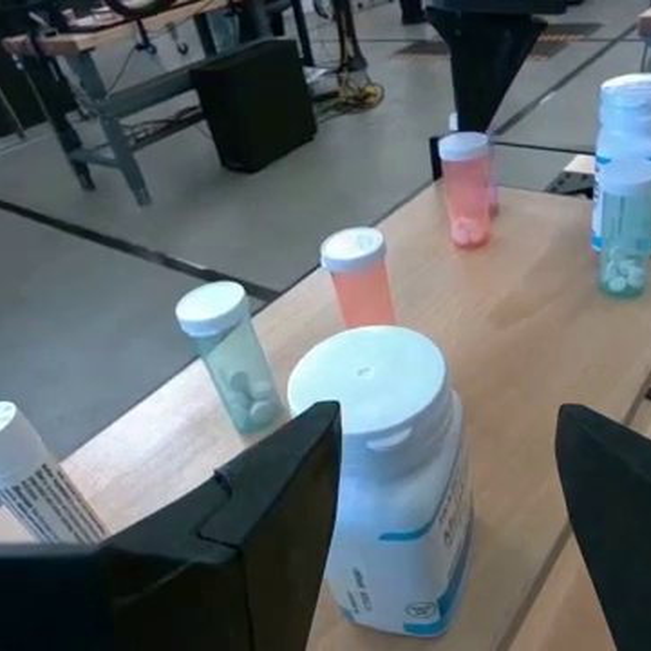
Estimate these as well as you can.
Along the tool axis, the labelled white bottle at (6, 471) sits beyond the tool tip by 5 centimetres.
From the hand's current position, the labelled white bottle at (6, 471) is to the left.
